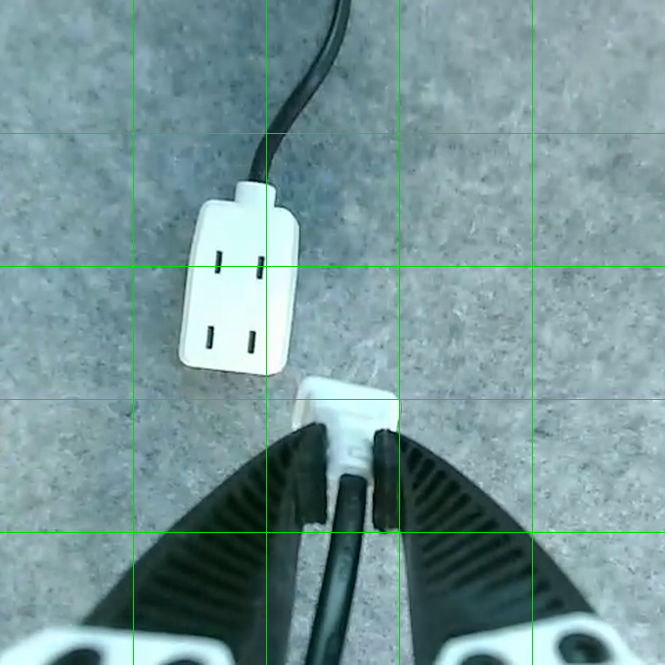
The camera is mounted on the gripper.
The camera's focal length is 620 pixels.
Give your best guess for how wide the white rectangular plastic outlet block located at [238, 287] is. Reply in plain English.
The physical width of the white rectangular plastic outlet block located at [238, 287] comes out to 1.3 inches.
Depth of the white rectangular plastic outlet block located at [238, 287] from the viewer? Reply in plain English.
Relative to the camera, the white rectangular plastic outlet block located at [238, 287] sits at a depth of 7.3 inches.
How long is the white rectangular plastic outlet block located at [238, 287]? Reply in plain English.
Along its longest axis, the white rectangular plastic outlet block located at [238, 287] measures 2.3 inches.
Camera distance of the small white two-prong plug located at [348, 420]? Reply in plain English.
The estimated depth of the small white two-prong plug located at [348, 420] from the camera is 5.5 inches.
